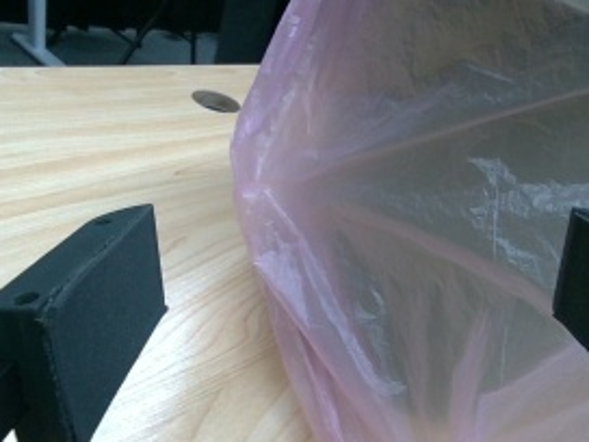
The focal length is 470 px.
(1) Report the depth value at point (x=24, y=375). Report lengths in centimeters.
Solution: approximately 6.7 cm
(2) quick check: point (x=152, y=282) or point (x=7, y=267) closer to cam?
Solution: point (x=152, y=282)
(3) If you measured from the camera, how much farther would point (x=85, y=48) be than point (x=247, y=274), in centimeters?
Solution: approximately 182.8 cm
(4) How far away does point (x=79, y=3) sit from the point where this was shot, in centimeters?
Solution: approximately 210.5 cm
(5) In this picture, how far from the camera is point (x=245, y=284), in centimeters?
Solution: approximately 27.7 cm
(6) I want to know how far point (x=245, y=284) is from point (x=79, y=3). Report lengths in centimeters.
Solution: approximately 227.6 cm
